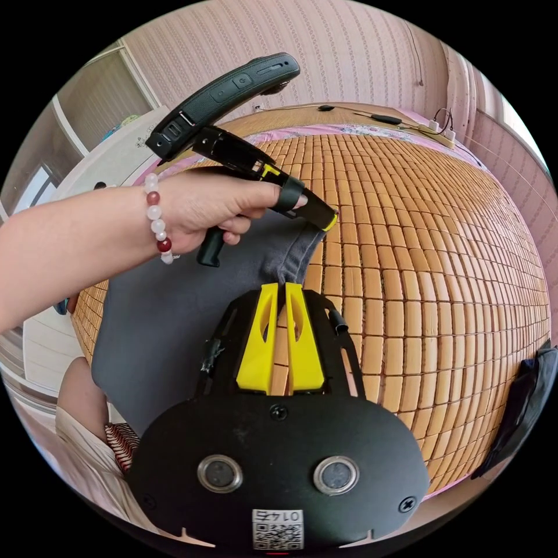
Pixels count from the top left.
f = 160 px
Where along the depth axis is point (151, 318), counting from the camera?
about 0.233 m
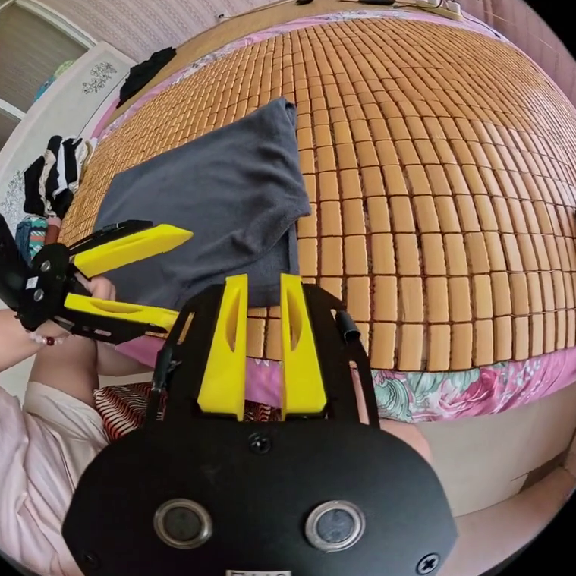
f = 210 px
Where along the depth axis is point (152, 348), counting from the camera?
about 0.270 m
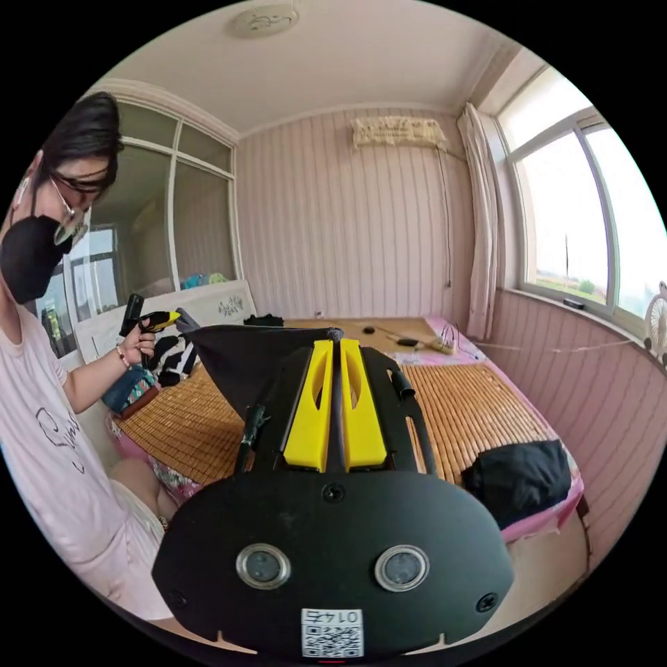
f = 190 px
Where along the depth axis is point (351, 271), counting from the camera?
about 2.113 m
